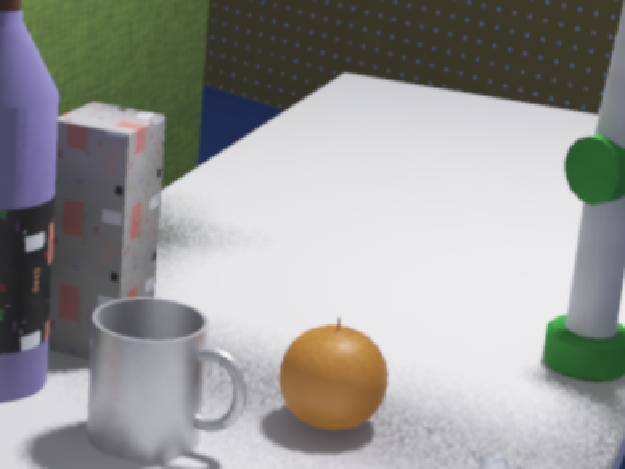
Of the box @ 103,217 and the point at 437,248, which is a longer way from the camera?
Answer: point at 437,248
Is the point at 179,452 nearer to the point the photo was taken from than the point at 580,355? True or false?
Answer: True
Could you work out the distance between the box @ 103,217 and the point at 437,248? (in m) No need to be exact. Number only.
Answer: 0.5
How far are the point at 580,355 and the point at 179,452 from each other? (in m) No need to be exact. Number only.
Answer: 0.4
